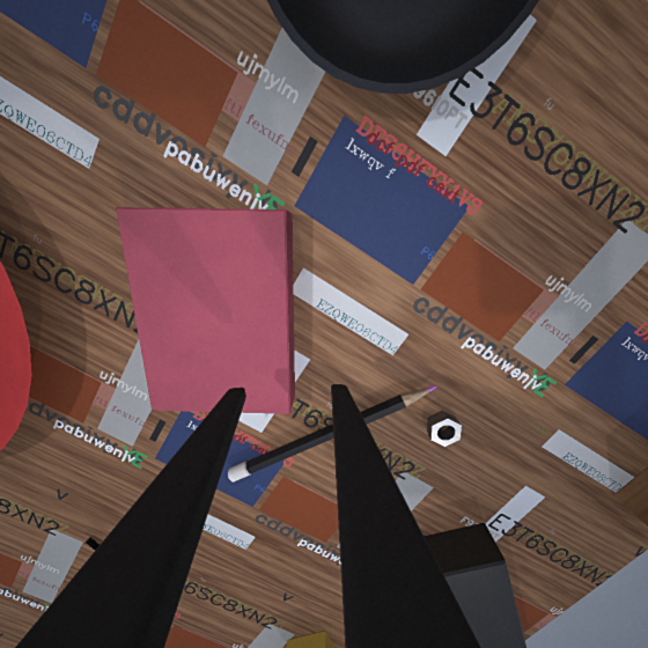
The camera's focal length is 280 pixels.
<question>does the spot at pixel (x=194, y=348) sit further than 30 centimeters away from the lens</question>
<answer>no</answer>
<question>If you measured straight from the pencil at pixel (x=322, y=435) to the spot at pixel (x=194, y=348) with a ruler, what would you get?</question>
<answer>~8 centimeters</answer>
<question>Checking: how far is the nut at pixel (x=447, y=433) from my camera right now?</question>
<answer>~16 centimeters</answer>
